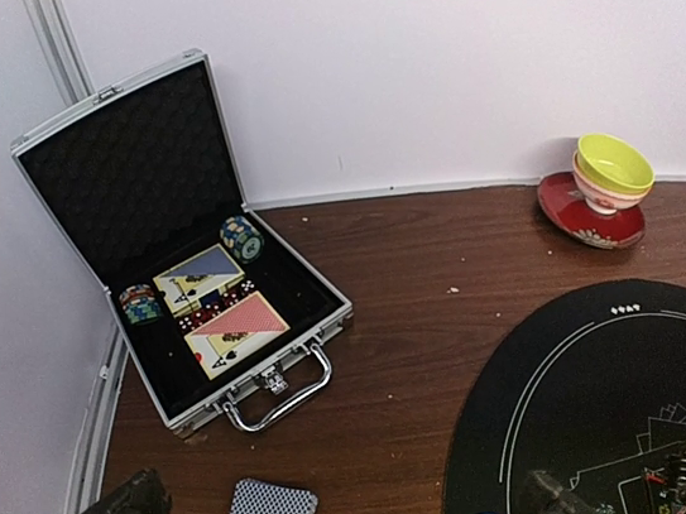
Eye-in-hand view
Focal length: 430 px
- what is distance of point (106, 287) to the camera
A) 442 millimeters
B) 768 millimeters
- A
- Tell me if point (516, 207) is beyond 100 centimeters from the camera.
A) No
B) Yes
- A
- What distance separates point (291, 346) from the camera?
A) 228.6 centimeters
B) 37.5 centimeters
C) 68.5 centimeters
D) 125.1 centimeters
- B
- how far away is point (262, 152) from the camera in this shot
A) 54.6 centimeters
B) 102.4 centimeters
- A
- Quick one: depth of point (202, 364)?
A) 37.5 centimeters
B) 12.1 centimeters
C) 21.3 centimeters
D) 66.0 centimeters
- A
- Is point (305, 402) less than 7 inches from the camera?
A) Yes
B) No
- B
